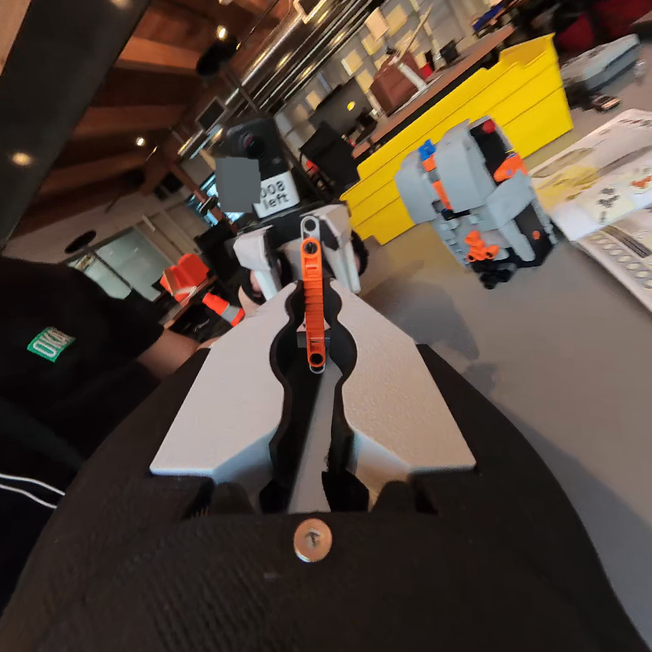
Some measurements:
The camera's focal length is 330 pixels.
how far away is the surface at (x=378, y=288) from the camera in this shot
=> approximately 40.4 cm
Is the surface at (x=416, y=165) more than 56 cm from where the picture was taken?
=> no
Depth of the surface at (x=359, y=369) from the viewer?
=> approximately 8.8 cm
between the surface at (x=424, y=106) and the surface at (x=533, y=463) which is further from camera
=> the surface at (x=424, y=106)
Distance, the surface at (x=254, y=526) to the surface at (x=359, y=369)?
=> approximately 4.5 cm
